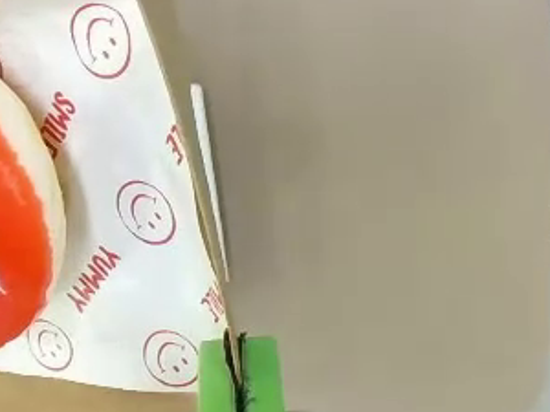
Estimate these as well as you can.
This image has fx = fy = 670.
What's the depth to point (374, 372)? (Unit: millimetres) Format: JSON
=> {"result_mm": 512}
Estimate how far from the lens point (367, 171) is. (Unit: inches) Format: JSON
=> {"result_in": 18.2}
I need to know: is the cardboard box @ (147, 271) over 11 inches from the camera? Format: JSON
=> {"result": false}
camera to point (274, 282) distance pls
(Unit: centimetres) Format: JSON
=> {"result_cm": 49.3}
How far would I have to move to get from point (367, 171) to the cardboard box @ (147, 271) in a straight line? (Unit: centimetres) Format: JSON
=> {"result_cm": 30.4}
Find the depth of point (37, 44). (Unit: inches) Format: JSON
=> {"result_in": 6.1}
